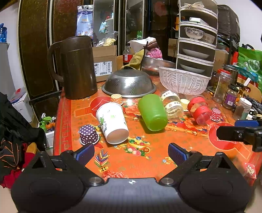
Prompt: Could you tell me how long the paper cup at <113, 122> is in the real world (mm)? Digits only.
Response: 101

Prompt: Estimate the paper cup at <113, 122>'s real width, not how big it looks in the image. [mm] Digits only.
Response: 59

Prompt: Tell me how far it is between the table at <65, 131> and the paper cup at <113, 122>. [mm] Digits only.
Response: 166

